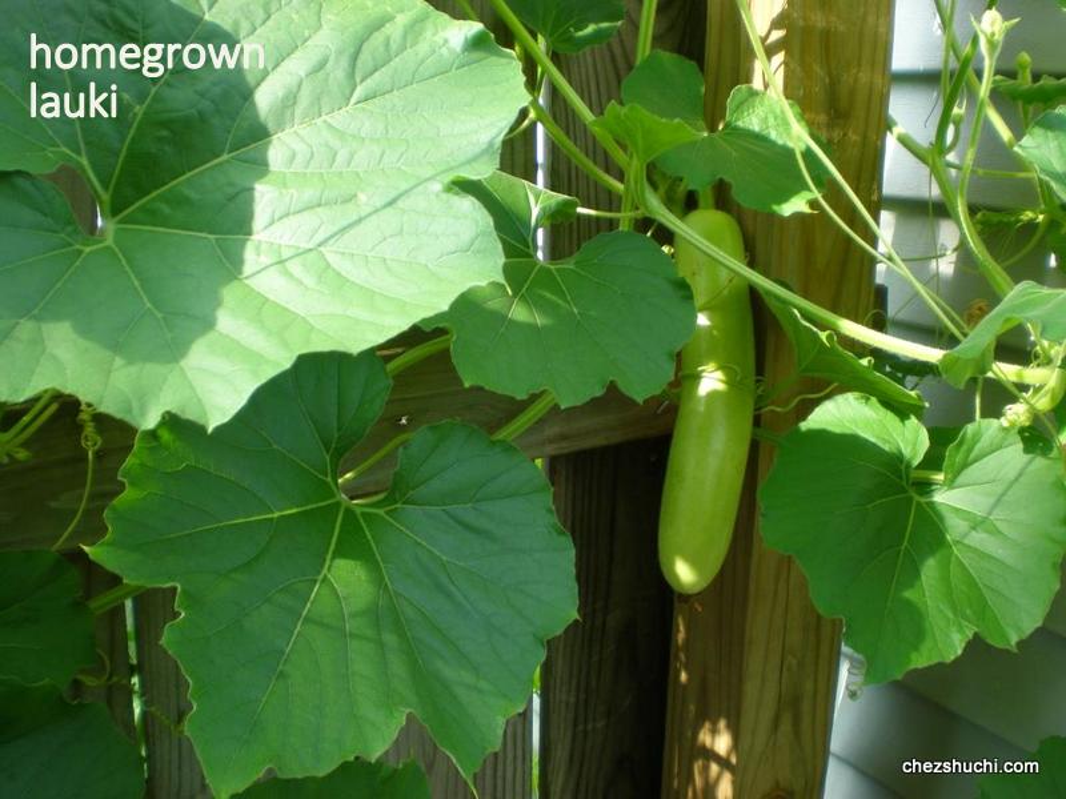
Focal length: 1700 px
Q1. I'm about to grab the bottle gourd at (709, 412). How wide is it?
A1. roughly 5.0 centimetres

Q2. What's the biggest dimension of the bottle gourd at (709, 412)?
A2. roughly 25.7 centimetres

